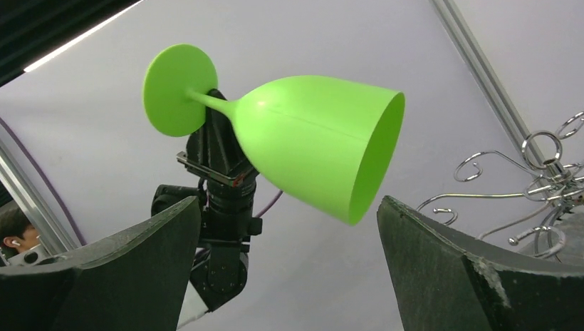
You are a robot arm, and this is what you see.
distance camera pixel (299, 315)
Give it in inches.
28.3 in from the camera.
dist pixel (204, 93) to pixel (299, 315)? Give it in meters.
Roughly 0.621 m.
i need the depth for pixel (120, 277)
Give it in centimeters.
Somewhere near 7.9 cm.
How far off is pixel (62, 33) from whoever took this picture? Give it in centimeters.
About 215.6 cm.
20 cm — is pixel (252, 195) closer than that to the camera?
No
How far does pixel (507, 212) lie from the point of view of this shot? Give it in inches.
The camera is 29.4 in from pixel (507, 212).
